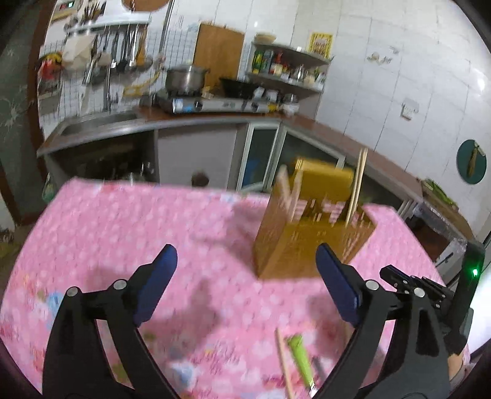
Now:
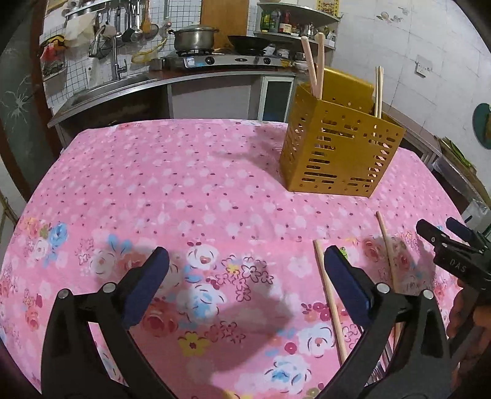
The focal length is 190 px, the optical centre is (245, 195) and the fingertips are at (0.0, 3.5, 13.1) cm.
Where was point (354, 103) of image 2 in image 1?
[331, 193]
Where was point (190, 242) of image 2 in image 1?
[173, 330]
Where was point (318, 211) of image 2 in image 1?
[282, 300]
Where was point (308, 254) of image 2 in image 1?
[270, 338]
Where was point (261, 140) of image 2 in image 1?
[237, 222]
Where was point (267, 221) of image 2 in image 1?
[237, 312]
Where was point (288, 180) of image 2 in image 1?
[258, 272]
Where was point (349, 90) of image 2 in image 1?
[328, 182]
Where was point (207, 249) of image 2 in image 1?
[187, 337]
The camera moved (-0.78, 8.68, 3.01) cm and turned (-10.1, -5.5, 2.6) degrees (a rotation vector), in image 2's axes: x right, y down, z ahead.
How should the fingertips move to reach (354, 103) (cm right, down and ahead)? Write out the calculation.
Match in image 1: (331, 193)
Lens distortion: too large to triangulate
Depth by eye ≈ 23.1 cm
Right of the camera ≈ 16.7 cm
Down from the camera ≈ -14.1 cm
From the fingertips = (right, down, depth) - fingertips = (16.7, -14.1, 23.1) - (0.0, 3.5, 13.1) = (16.7, -17.6, 10.0) cm
If I closed now, would that point be between the fingertips? no
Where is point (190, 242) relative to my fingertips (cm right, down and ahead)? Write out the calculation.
Match in image 1: (173, 330)
Lens distortion: too large to triangulate
Depth by eye ≈ 18.3 cm
Right of the camera ≈ -5.5 cm
Down from the camera ≈ 4.7 cm
From the fingertips = (right, down, depth) - fingertips = (-5.5, 4.7, 18.3) - (0.0, 3.5, 13.1) = (-5.5, 1.2, 5.2) cm
If I closed now, would that point be between the fingertips? no
